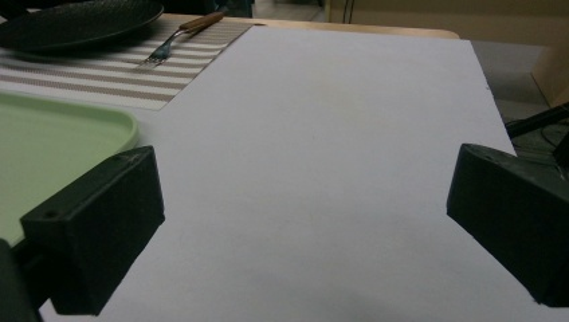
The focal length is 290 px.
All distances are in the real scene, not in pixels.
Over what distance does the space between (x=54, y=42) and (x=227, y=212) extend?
0.376m

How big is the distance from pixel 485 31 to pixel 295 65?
1.398m

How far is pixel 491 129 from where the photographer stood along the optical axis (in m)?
0.212

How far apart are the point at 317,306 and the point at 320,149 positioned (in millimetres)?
106

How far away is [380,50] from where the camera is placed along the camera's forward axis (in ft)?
1.083

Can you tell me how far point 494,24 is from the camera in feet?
4.133

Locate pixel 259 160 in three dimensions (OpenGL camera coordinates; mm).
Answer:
(-16, 0, -198)

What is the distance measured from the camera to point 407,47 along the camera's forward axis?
1.095 ft

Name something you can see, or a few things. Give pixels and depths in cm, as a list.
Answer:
- white sheet (336,134): 21.6 cm

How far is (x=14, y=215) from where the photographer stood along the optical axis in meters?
0.165

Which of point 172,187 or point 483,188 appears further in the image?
point 172,187

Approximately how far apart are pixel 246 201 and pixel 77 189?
111 millimetres

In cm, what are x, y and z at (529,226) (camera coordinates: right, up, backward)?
(5.6, -1.5, -6.6)

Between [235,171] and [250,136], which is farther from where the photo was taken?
[250,136]

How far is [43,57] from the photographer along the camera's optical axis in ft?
1.146

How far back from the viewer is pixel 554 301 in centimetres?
6.2

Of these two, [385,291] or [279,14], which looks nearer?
[385,291]

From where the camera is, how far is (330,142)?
20.9cm
